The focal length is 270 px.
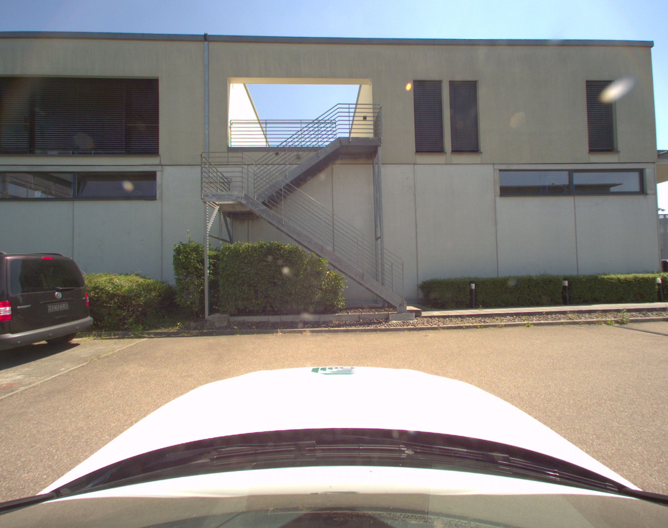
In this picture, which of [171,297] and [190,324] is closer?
[190,324]

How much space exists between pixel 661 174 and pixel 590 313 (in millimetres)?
9061

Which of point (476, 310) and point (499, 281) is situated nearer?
point (476, 310)

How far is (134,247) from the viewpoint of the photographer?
8806 mm

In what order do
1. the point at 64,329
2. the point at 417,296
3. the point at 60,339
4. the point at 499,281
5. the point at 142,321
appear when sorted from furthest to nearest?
the point at 417,296 → the point at 499,281 → the point at 142,321 → the point at 60,339 → the point at 64,329

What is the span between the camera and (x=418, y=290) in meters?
9.33

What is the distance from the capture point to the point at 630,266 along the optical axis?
9777 millimetres

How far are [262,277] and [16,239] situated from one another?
8842 mm

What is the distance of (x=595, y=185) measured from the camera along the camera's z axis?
11.7 m

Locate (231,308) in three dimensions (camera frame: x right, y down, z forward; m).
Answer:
(-2.62, 1.12, 6.76)

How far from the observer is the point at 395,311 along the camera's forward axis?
23.0ft

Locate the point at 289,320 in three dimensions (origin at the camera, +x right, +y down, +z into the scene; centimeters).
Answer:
(-114, 143, 680)

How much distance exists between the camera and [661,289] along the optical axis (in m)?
8.74

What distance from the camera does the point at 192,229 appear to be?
8938 millimetres

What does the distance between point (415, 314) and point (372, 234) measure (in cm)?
327

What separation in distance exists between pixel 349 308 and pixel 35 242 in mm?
10489

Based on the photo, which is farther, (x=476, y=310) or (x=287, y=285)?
(x=476, y=310)

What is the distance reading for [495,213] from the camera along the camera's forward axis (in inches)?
377

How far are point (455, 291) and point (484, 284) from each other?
87cm

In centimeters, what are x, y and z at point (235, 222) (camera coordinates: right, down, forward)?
(-337, -138, 901)

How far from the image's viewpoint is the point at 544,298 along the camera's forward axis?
8290mm

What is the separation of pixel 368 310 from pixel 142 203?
8.19 m

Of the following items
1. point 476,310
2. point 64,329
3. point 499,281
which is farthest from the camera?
point 499,281
